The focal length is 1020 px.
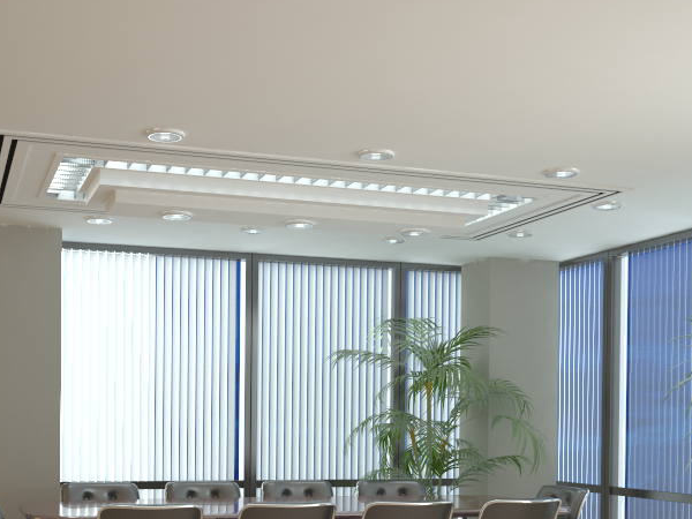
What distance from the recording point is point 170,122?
5884mm

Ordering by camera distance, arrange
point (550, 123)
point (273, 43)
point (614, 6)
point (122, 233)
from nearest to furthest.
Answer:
1. point (614, 6)
2. point (273, 43)
3. point (550, 123)
4. point (122, 233)

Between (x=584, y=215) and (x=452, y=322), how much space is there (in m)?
2.89

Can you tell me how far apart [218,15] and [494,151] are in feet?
8.55

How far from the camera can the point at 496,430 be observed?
403 inches

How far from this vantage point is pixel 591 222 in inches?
345

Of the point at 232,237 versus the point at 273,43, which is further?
the point at 232,237

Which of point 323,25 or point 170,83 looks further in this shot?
point 170,83

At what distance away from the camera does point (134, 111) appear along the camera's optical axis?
18.6 ft

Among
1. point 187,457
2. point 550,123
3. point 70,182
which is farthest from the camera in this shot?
point 187,457

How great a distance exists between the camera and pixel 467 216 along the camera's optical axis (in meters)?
8.00

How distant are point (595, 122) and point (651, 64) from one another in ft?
3.05

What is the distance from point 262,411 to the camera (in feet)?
33.4

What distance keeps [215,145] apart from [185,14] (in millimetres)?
1995

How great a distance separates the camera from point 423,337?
10.9 m

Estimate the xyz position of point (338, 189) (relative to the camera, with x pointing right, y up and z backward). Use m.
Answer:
(-0.06, 0.49, -7.53)

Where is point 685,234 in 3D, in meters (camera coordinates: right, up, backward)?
(2.90, 0.18, -9.13)

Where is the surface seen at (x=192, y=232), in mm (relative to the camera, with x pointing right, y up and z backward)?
(-1368, 240, -9129)

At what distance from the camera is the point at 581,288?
10707mm

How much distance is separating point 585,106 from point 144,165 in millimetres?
2901

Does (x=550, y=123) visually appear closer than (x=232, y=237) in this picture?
Yes

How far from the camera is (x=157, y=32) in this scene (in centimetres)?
459

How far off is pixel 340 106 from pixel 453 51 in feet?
3.06
